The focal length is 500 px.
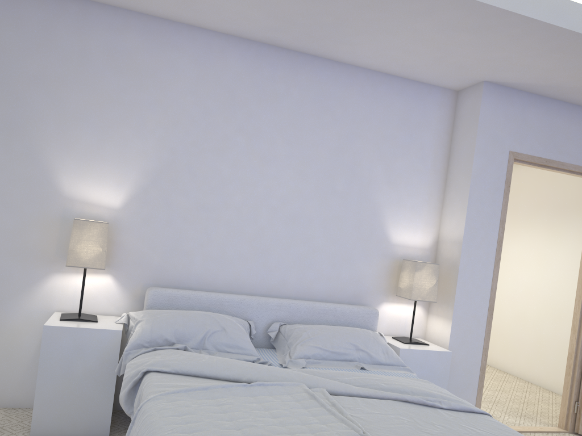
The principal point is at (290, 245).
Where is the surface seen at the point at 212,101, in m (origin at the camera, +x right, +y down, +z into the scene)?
(-0.51, -0.94, 3.29)

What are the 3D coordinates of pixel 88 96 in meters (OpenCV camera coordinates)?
(-1.23, -0.90, 3.06)

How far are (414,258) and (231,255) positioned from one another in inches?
54.7

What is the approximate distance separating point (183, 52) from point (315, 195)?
1268 mm

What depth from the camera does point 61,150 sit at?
3035mm

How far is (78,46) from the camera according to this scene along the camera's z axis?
3.03 meters

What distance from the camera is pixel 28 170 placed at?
2987 mm

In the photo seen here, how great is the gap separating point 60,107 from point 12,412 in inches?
72.2

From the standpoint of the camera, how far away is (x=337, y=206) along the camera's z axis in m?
3.58

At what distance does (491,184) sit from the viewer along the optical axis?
11.8 feet

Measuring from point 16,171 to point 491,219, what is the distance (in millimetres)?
3140

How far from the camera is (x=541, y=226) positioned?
561 cm

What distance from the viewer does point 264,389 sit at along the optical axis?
2.18 metres

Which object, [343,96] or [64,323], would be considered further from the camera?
[343,96]

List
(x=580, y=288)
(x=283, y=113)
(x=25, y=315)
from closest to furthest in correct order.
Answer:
1. (x=25, y=315)
2. (x=283, y=113)
3. (x=580, y=288)

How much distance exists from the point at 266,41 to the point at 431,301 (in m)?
2.10

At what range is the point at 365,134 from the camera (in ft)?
11.9

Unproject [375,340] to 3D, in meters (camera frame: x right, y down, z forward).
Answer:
(0.54, 0.61, 3.21)

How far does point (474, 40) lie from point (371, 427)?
224 centimetres

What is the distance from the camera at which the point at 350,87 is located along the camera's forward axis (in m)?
3.56

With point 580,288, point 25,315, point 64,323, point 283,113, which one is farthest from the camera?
point 580,288

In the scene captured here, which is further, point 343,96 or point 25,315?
point 343,96

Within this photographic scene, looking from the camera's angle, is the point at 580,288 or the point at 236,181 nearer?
the point at 236,181
